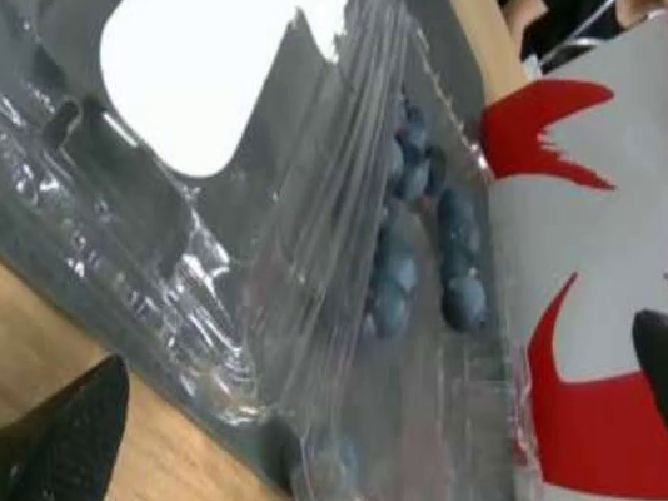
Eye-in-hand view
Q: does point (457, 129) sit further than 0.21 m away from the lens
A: Yes
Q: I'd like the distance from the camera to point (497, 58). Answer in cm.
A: That's 59.8 cm.
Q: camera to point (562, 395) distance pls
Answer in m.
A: It's about 0.320 m away.
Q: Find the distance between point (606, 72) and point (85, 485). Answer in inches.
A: About 15.5 in, straight-line.
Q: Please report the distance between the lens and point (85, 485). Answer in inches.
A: Estimated at 3.8 in.
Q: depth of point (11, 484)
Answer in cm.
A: The depth is 7.6 cm.
